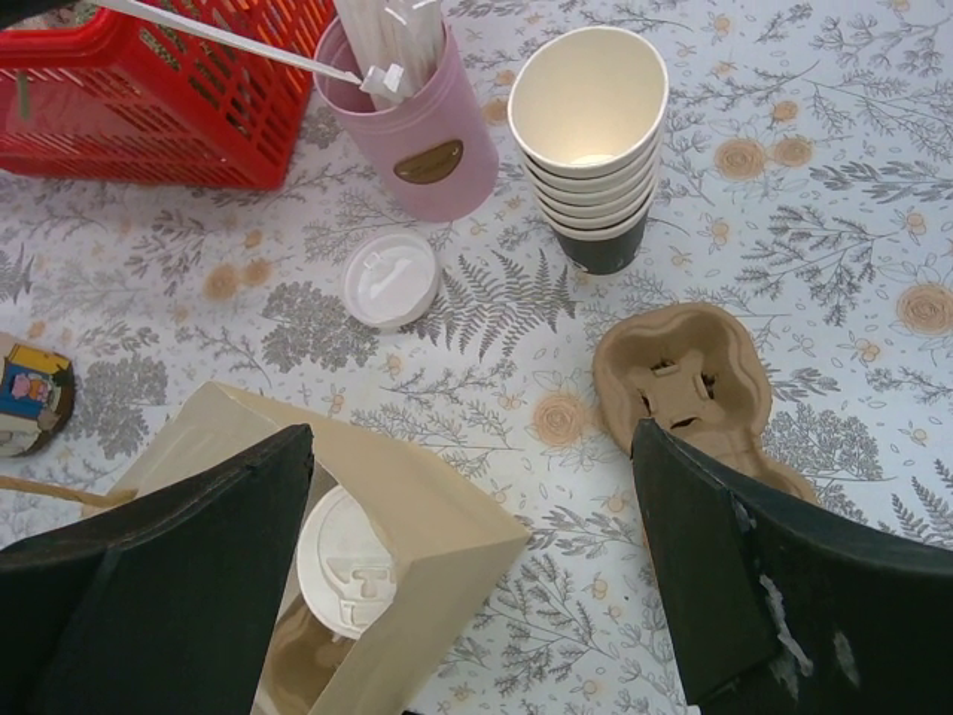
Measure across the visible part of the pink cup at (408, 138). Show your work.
True size ~ 9.4 cm
Edges: (365, 155), (479, 112)
Size in pixels = sqrt((479 - 365)**2 + (155 - 112)**2) = 122 px
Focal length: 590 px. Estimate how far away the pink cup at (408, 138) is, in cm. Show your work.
Depth = focal length * true size / size in pixels = 590 * 9.4 / 122 = 45.5 cm
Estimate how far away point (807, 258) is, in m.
0.450
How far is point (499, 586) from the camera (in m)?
0.447
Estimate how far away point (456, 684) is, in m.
0.437
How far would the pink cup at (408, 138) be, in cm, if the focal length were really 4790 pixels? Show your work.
Depth = focal length * true size / size in pixels = 4790 * 9.4 / 122 = 369.1 cm
